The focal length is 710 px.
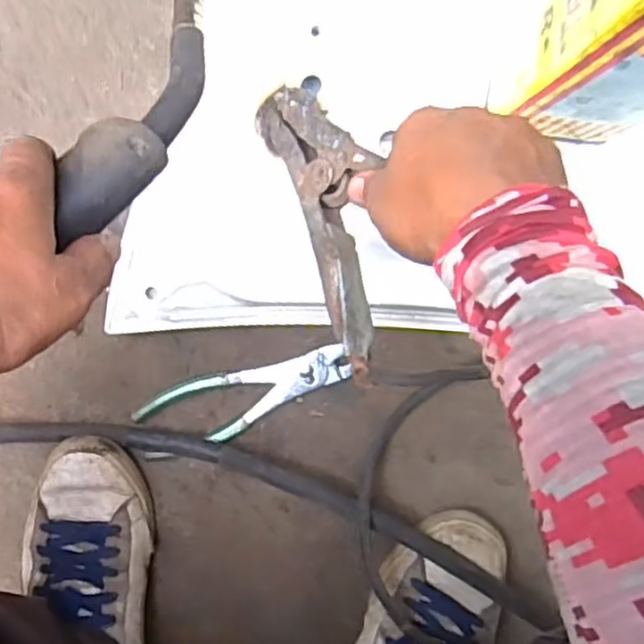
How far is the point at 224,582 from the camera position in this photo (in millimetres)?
592

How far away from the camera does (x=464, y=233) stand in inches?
11.35

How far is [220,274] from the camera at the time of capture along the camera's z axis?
553 mm

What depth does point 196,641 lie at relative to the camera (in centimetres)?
59.8

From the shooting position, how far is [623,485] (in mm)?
220

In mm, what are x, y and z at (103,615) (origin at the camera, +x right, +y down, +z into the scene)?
(-171, 229, 515)

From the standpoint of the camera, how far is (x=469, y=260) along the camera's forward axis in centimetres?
28.6

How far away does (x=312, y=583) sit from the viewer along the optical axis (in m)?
0.594

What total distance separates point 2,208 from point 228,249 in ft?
0.919

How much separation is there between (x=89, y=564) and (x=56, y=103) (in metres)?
0.371

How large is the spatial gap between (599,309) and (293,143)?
0.250m

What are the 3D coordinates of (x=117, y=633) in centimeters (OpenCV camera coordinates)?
(-16.0, 24.4, 51.6)

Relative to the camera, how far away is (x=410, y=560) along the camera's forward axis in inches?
22.38

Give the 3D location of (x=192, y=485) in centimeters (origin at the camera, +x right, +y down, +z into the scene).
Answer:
(-11.3, 14.2, 58.3)

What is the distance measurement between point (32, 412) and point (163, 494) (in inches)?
5.24

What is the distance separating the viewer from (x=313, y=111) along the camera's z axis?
1.479ft

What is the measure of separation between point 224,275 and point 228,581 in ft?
0.864

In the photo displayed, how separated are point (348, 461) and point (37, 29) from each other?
430 mm
